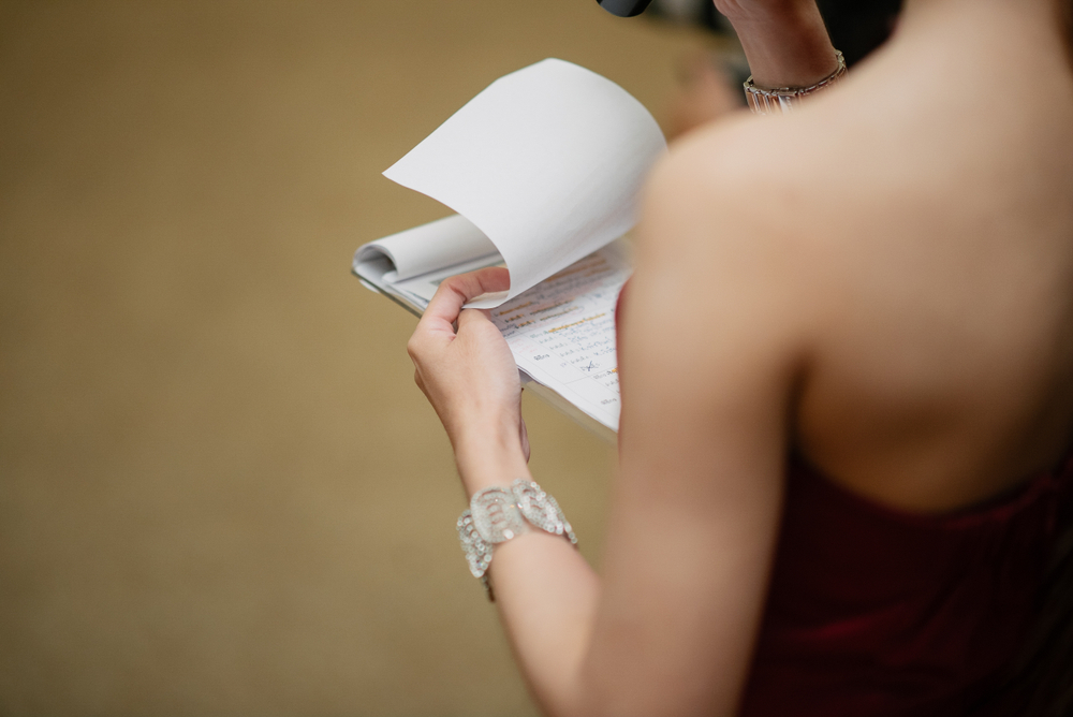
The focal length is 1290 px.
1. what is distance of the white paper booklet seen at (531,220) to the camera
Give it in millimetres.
Around 1043 millimetres.
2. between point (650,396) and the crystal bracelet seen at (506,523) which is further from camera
The crystal bracelet seen at (506,523).
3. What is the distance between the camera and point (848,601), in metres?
Around 0.819 metres.
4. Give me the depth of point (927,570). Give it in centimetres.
Around 80.5 centimetres.
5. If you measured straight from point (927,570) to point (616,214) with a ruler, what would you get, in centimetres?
Around 44.1 centimetres.
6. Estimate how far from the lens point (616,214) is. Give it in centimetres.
Around 111.7 centimetres.
